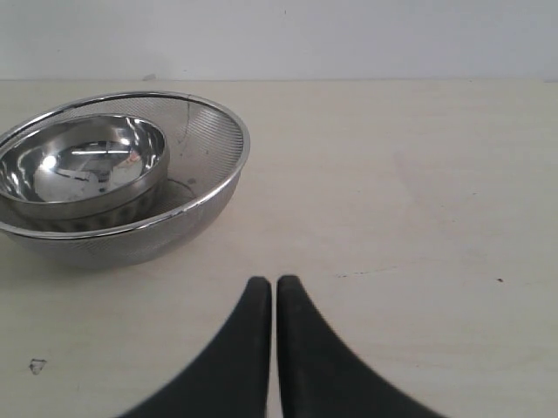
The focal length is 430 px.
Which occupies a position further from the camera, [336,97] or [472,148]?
[336,97]

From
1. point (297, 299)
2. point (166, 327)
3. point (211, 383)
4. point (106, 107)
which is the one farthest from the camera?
point (106, 107)

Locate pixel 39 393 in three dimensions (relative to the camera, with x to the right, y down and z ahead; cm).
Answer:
(-14.1, 12.0, 25.6)

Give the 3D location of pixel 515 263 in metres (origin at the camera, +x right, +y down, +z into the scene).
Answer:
(0.181, 0.056, 0.331)

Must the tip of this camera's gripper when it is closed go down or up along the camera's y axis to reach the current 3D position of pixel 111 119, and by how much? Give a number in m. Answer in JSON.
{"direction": "up", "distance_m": 0.099}

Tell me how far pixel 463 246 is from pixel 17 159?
1.234ft

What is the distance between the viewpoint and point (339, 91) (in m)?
0.61

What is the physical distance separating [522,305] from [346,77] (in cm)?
43.1

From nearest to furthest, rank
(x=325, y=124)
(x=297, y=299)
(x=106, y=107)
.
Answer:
(x=297, y=299) → (x=106, y=107) → (x=325, y=124)

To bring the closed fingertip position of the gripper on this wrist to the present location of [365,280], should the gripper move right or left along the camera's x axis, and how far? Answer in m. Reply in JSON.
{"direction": "right", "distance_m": 0.066}

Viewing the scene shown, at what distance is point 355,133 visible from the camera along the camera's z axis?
0.51 metres

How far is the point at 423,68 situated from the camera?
0.63 m

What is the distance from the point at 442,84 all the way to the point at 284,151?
29.0 centimetres

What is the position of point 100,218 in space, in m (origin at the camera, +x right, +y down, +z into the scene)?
(-0.132, 0.021, 0.321)

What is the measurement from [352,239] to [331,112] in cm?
24.3

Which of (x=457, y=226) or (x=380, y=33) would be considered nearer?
(x=457, y=226)

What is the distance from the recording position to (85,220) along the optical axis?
1.038 feet

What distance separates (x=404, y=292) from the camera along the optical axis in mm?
311

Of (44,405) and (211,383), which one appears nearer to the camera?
(211,383)

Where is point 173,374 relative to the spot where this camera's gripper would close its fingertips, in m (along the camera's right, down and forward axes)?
(-0.062, 0.080, 0.143)

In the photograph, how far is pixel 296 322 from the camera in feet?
0.29

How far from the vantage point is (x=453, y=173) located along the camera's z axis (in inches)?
16.98

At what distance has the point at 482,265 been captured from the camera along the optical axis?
12.99 inches

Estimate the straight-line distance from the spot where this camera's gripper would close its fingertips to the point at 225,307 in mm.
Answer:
193

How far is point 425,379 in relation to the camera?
25.8 cm

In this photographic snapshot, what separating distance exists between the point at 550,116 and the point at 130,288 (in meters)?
0.52

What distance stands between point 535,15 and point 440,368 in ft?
1.74
